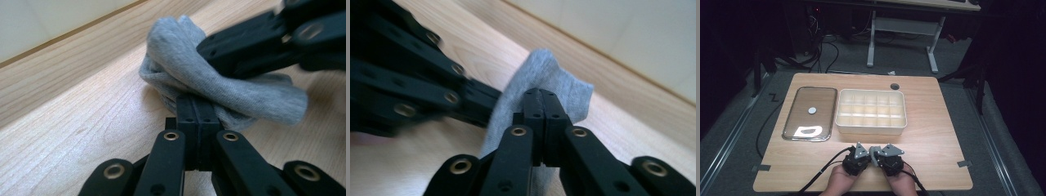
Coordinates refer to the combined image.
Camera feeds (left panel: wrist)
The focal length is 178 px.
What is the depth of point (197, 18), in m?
0.17
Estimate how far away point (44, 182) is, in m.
0.09
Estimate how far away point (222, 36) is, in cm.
8.6
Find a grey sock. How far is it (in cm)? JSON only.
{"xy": [184, 70], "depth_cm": 7.3}
